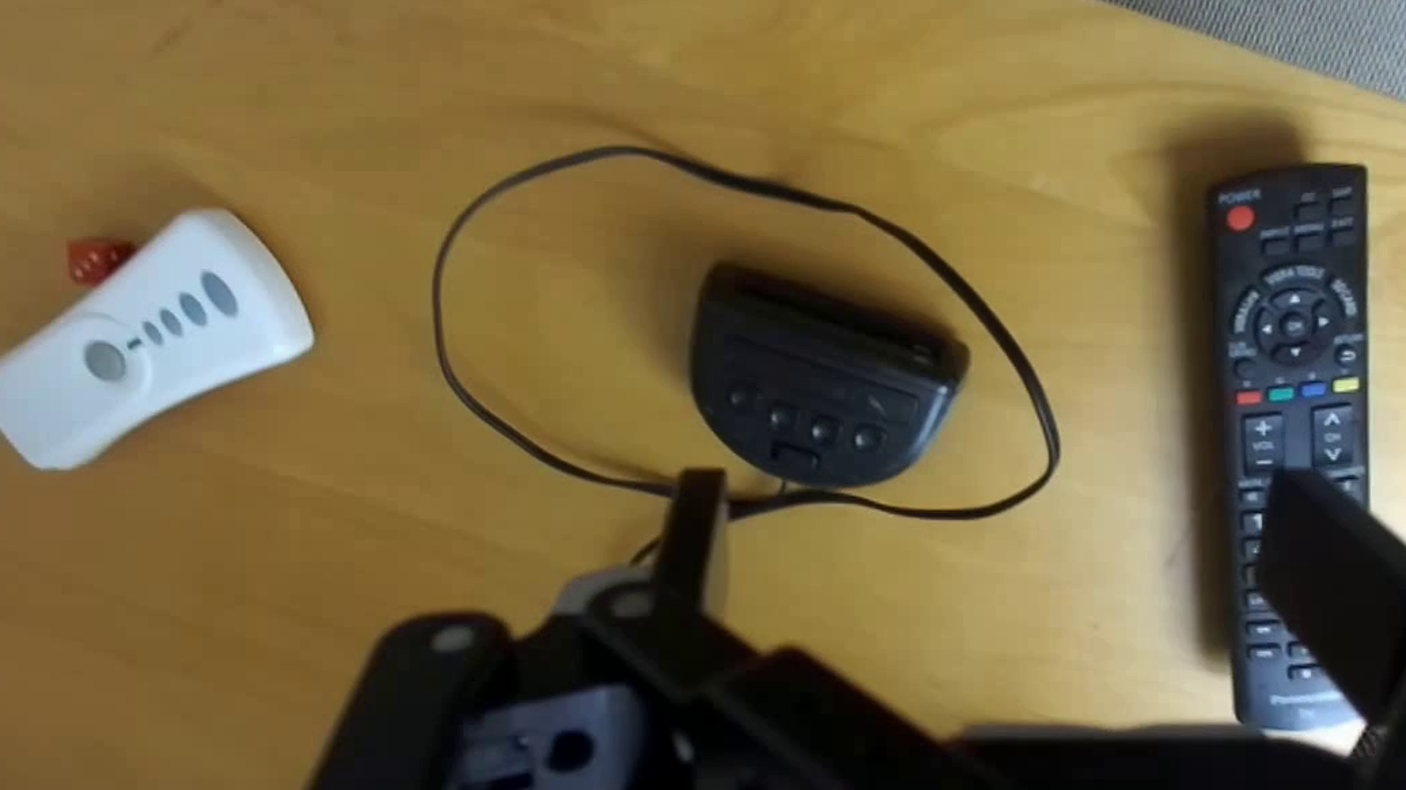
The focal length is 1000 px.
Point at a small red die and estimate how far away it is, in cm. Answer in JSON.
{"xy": [98, 262], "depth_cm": 37.7}
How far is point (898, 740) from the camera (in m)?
0.09
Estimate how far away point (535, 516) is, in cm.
40.6
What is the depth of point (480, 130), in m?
0.36
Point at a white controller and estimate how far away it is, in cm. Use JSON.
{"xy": [152, 338], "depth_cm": 36.9}
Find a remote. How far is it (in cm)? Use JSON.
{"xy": [1296, 359], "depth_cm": 34.3}
